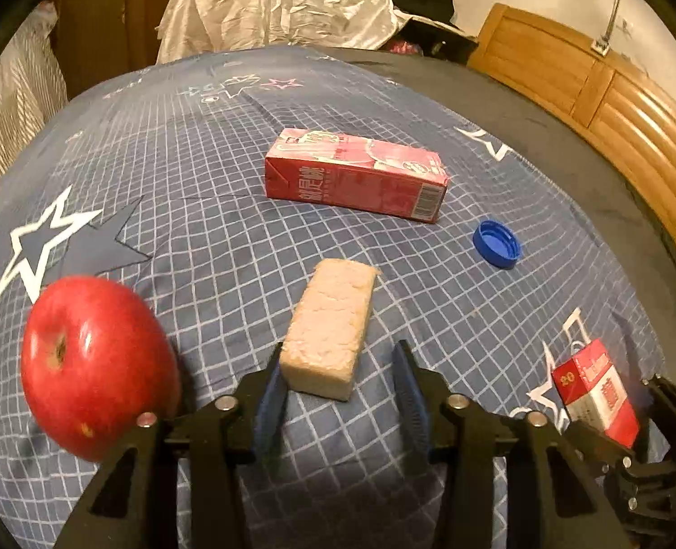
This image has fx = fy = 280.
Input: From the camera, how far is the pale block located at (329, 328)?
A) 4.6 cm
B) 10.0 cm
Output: B
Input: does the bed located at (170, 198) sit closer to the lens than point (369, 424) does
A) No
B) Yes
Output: A
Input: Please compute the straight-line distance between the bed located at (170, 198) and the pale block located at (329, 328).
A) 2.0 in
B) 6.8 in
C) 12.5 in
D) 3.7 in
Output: B
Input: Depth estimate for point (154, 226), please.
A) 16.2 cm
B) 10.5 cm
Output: A
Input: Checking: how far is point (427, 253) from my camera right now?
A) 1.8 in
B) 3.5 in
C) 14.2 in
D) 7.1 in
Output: D
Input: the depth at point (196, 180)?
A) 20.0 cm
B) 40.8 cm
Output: A
